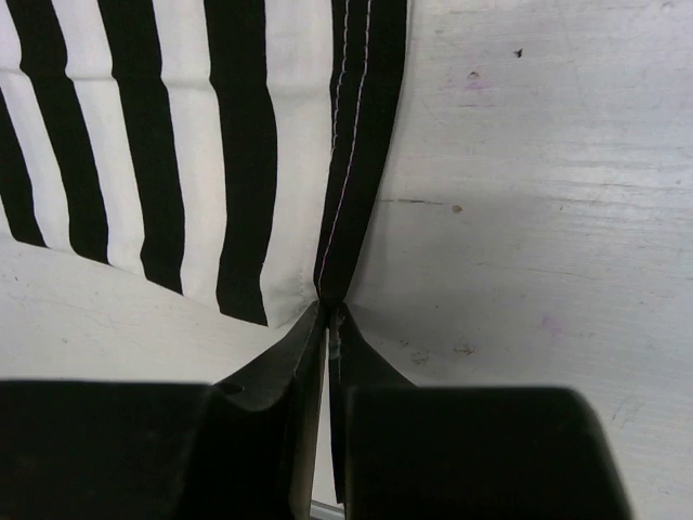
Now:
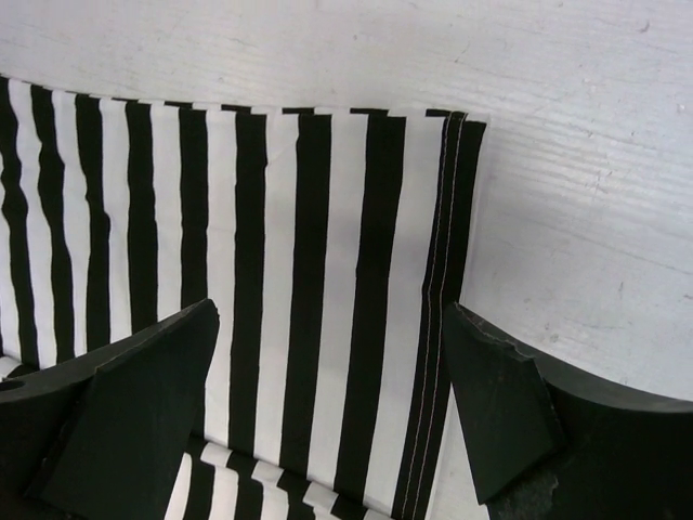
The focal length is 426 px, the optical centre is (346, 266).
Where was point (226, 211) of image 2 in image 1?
out of view
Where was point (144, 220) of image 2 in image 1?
out of view
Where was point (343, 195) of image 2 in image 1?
out of view
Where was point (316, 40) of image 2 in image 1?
out of view
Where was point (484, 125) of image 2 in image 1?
out of view
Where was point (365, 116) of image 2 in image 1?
out of view
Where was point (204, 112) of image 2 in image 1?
out of view
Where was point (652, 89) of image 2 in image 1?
out of view
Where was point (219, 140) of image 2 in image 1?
out of view
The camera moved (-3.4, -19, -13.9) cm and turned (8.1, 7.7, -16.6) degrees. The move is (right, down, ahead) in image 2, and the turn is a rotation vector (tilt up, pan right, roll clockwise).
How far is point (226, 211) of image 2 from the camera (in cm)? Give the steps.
Same point in image 1: out of view, so can't triangulate
Depth by eye ≈ 24.8 cm
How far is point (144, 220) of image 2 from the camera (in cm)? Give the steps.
Same point in image 1: out of view, so can't triangulate
Depth by eye ≈ 26.8 cm
